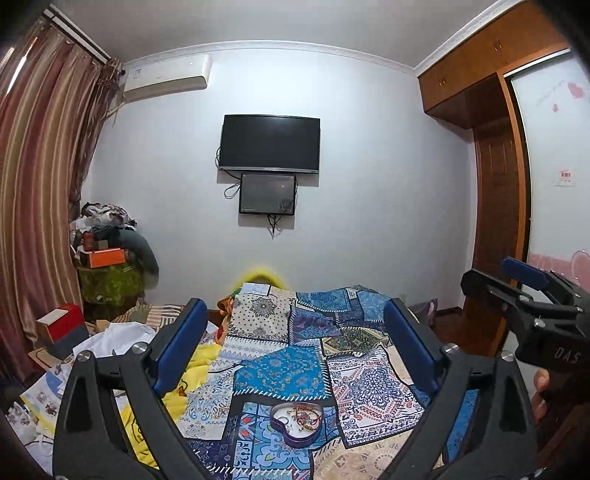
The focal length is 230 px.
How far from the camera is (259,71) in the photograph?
1525 mm

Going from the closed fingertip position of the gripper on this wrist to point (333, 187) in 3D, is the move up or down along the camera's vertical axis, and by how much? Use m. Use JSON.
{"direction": "up", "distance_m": 0.425}

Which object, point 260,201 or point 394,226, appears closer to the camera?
point 260,201

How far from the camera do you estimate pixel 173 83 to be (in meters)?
1.369

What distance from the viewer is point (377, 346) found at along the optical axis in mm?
549

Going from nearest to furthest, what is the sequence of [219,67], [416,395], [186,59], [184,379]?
[416,395] → [184,379] → [186,59] → [219,67]

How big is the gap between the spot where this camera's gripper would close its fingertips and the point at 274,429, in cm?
36.8

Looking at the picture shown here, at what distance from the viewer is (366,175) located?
1.705m

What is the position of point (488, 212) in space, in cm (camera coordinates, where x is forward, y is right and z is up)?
(159.3, 186.3, 25.1)

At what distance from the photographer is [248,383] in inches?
16.57

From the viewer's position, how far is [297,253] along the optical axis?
1.716 m

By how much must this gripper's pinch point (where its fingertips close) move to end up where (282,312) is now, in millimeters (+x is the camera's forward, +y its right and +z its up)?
(722, -51, -255)

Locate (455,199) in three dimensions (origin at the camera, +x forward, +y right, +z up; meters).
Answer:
(1.815, 1.579, 0.377)

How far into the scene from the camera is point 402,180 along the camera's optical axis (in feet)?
5.711

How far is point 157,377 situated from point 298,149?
1.662 m

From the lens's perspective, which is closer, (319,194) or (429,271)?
(319,194)

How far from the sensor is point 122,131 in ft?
4.741

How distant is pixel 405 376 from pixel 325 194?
4.692 feet

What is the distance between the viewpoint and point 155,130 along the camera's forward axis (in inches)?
58.77

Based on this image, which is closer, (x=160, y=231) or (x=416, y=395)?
(x=416, y=395)

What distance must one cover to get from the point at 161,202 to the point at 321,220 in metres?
1.282

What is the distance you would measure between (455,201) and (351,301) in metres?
1.665

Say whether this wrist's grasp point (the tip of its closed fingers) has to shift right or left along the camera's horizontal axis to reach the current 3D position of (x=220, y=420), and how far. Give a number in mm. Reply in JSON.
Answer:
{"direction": "left", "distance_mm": 152}

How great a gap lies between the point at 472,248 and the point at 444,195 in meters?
0.659

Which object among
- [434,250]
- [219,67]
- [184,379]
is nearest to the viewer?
[184,379]

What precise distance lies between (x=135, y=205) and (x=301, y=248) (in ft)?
4.698

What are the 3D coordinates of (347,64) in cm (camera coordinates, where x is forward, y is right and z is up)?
(158.9, 47.3, 158.3)
